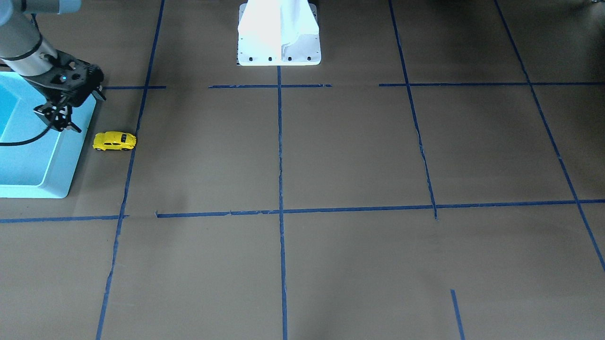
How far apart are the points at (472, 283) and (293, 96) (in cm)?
68.8
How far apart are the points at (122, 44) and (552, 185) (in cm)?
134.0
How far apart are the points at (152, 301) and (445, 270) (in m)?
0.688
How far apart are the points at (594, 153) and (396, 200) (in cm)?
62.6
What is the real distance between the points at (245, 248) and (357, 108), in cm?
51.4
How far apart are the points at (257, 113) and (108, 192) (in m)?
0.446
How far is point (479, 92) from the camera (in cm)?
101.6
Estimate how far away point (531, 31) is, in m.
1.137
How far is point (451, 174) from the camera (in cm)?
89.8
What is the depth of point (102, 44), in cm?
103.0
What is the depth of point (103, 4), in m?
1.102
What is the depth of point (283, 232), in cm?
81.2
